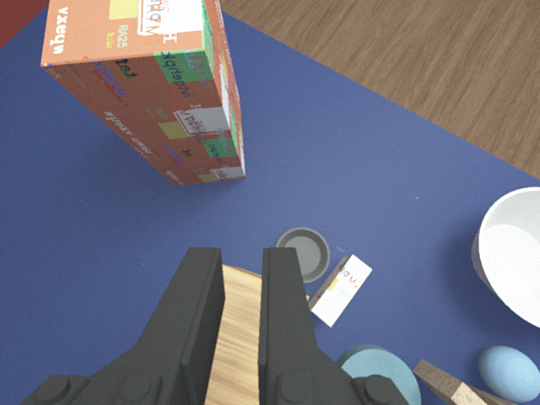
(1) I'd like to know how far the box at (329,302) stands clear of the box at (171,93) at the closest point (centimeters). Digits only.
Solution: 12.9
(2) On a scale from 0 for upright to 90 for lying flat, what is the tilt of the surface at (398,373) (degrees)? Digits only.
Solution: 90
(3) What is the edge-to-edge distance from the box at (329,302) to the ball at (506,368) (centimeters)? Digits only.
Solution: 11.8
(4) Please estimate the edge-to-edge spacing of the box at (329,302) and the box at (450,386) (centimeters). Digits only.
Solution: 8.6
